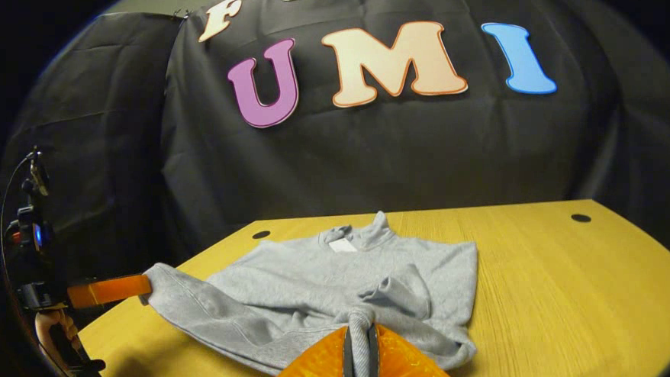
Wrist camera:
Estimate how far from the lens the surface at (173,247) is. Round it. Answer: Roughly 90 cm.
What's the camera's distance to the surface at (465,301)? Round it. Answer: Roughly 24 cm.
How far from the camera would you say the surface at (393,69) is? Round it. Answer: Roughly 59 cm.
